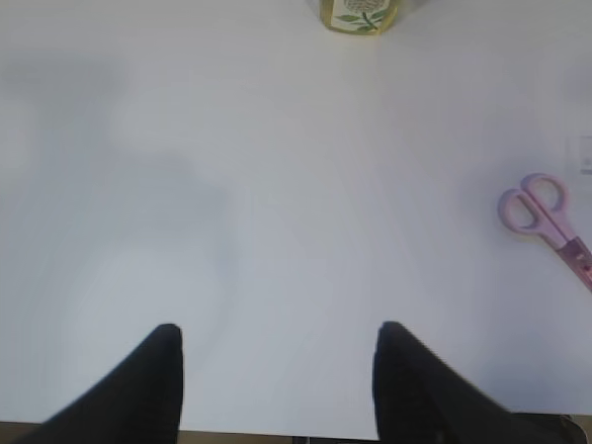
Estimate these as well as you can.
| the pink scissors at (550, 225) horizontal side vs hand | right |
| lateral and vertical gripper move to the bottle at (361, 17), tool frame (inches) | right: 2.6 / up: 3.3 |
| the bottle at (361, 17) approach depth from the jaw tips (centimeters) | 30.6 |
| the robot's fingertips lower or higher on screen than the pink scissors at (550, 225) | lower |
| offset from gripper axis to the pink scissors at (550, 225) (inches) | right: 8.2 / down: 2.4 |
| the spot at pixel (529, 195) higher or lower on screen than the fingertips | higher |
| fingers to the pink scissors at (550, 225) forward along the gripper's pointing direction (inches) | 10.0 |
